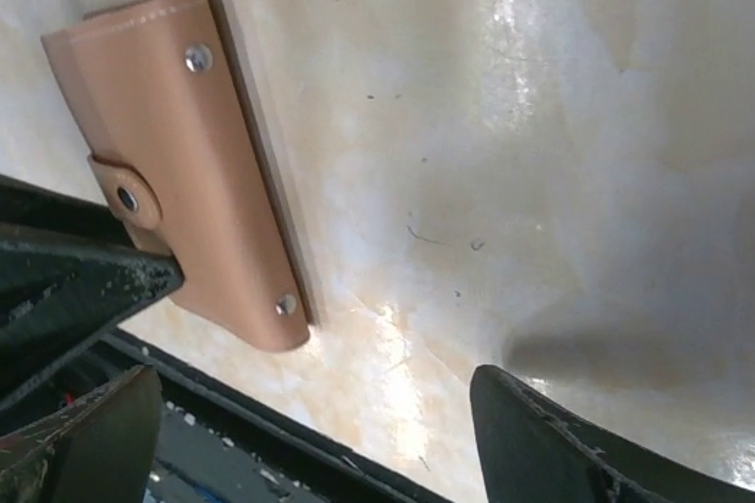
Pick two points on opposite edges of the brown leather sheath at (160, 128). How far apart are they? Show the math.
Actual size ≈ 10.1 cm
Opposite edges: (121, 9), (228, 329)
Apparent size = √((228 - 121)² + (329 - 9)²) = 337 px
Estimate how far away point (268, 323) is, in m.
0.193
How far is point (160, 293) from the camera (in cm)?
21.0
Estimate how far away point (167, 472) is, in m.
0.389
